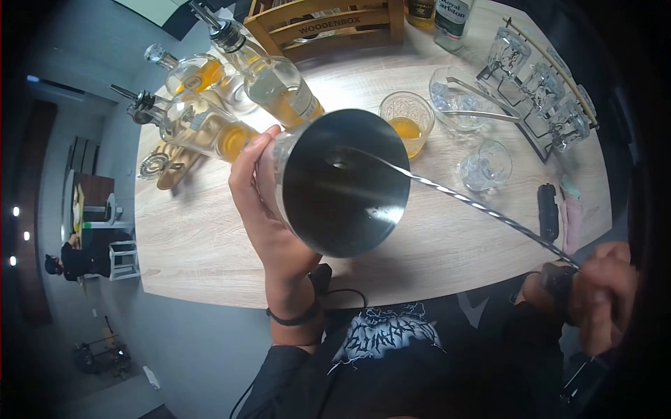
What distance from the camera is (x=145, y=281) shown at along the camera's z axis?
547mm

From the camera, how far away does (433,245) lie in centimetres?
32.2

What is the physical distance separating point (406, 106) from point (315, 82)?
207 millimetres

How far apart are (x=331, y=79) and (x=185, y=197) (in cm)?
45.7

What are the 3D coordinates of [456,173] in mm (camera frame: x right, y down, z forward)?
(246, -76, 312)

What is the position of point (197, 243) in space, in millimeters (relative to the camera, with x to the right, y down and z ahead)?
(-291, 66, 468)

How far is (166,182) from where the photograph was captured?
476 mm

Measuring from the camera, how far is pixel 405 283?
335mm

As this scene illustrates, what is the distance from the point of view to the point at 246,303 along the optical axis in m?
0.433

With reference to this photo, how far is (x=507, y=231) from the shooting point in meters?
0.277

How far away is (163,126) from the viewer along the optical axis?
247 millimetres

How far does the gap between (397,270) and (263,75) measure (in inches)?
15.73

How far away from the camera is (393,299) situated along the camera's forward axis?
0.340m

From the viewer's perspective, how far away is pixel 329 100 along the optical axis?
15.02 inches

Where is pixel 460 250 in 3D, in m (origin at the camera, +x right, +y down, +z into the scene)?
(0.249, 0.058, 0.307)
